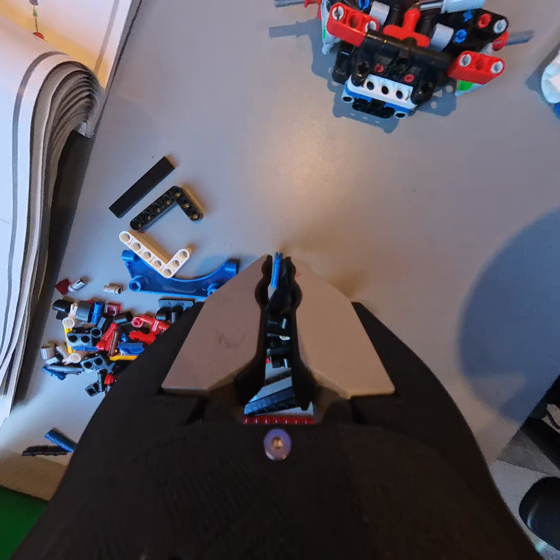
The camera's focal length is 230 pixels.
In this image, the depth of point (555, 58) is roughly 13cm.
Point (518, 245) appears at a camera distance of 16cm.
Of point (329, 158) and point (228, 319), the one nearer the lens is point (228, 319).
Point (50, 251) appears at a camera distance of 15cm.
